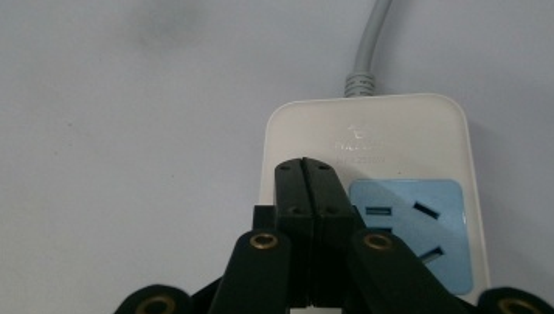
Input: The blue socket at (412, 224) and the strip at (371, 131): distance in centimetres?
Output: 3.4 cm
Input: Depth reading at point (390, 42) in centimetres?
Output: 16.3 cm
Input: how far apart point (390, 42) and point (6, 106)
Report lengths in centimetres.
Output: 23.6 cm
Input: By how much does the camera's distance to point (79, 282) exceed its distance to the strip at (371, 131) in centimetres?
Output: 3.4 cm
